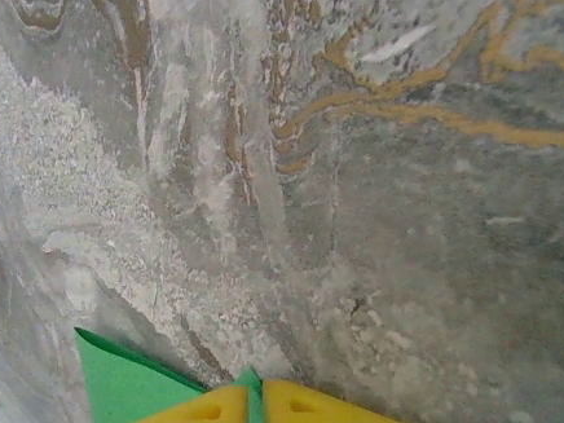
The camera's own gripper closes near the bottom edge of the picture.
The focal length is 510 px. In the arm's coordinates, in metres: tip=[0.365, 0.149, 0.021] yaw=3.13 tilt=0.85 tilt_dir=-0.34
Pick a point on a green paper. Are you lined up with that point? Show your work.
Green paper: at (130, 387)
Where the gripper would land if lowered straight down: (279, 395)
Gap right in the picture ≈ -0.049 m
Gap up in the picture ≈ -0.016 m
Picture right, in the arm's axes = (cos(yaw), sin(yaw)) = (cos(3.13), sin(3.13)) = (-1.000, 0.012)
Picture up, in the arm's axes = (-sin(yaw), cos(yaw)) = (-0.012, -1.000)
Move = gap right × picture right + gap up × picture up = -0.049 × (-1.000, 0.012) + (-0.016) × (-0.012, -1.000) = (0.049, 0.015) m
Target = tip + move = (0.365, 0.149) + (0.049, 0.015) = (0.414, 0.164) m
Length of the move = √(0.049² + 0.015²) = 0.051 m
Lined up (within 0.02 m)? 0.051 ≥ 0.02, so no
